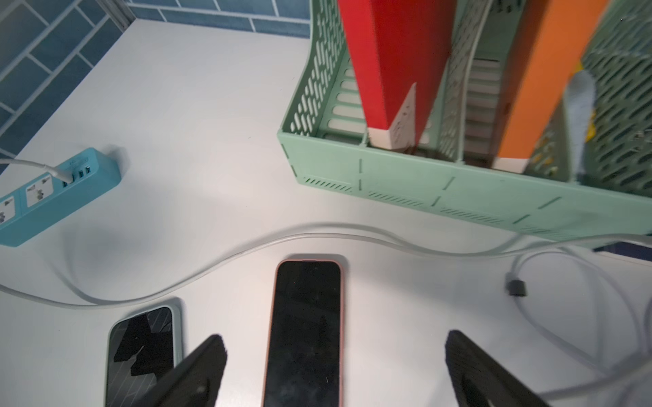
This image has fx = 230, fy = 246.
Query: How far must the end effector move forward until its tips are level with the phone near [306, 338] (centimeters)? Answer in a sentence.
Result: Ignoring sideways offset, the phone near [306, 338] is ahead of the fingertips along the gripper's axis by 8.8 centimeters.
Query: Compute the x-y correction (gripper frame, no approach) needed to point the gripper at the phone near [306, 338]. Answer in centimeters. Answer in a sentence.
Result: In the gripper's frame, pointing the fingers straight at the phone near [306, 338] calls for a shift of 2.4 centimeters left and 11.8 centimeters down.
